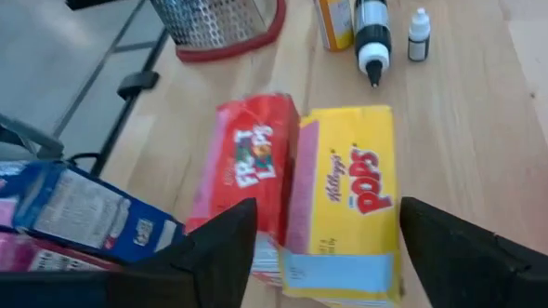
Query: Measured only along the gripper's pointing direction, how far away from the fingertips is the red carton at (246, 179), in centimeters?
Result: 1.5cm
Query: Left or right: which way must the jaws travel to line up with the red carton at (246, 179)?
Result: left
